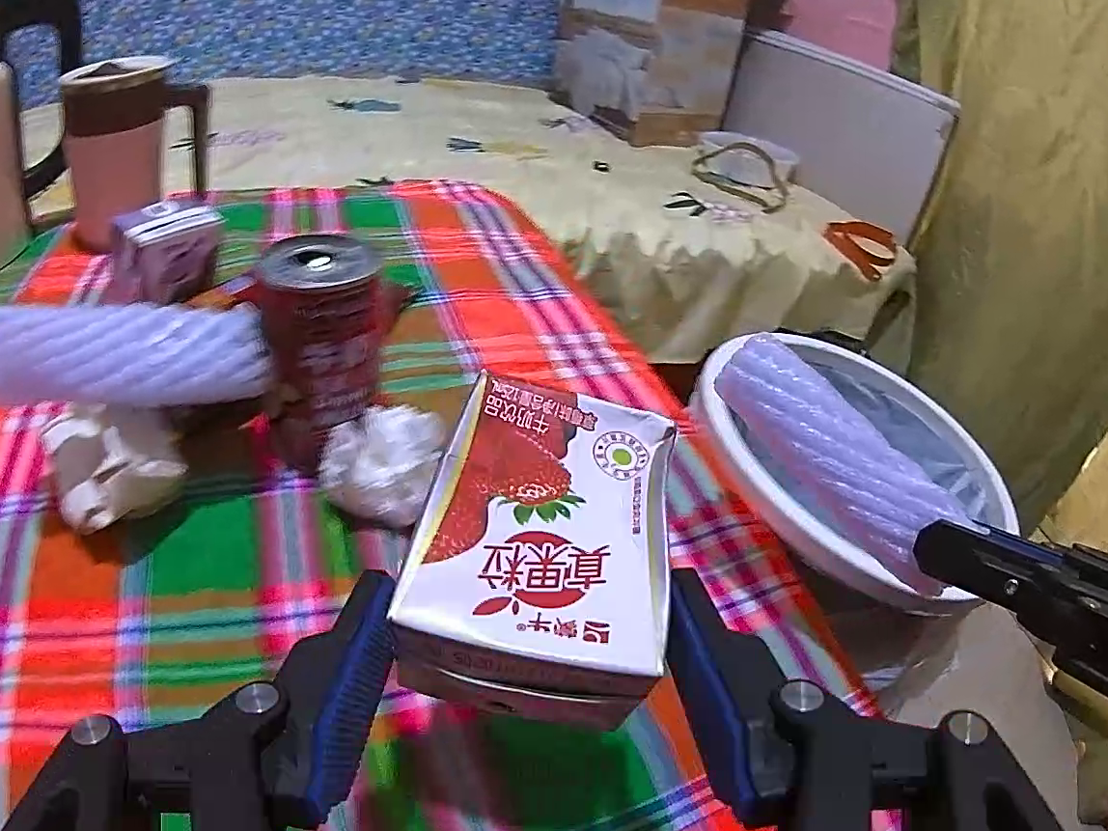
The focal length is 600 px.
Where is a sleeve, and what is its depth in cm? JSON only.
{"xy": [818, 467], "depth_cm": 18.0}
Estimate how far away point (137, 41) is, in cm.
92.7
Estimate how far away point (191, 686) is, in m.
0.151
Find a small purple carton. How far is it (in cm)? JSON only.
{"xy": [166, 250], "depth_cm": 23.1}
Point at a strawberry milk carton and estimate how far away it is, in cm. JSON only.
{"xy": [540, 552], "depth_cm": 11.1}
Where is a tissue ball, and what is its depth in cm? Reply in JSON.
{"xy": [380, 467], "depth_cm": 20.5}
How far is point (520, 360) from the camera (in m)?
0.319
